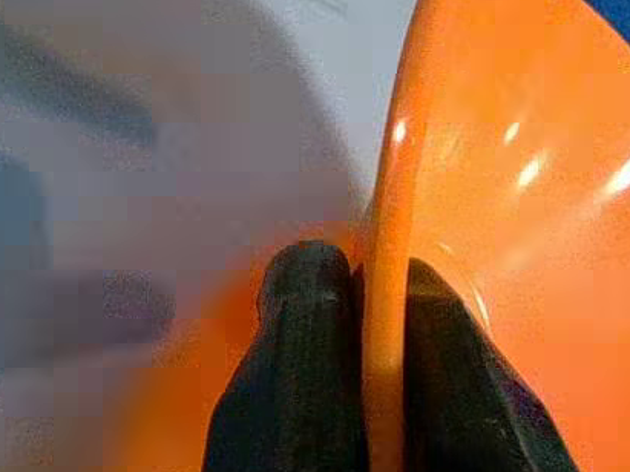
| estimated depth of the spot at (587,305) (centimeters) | 20.0 |
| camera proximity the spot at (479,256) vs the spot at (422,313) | spot at (422,313) |
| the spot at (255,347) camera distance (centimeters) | 7.0 |
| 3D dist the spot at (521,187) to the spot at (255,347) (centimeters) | 13.2 |
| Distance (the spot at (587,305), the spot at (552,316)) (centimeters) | 1.3 |
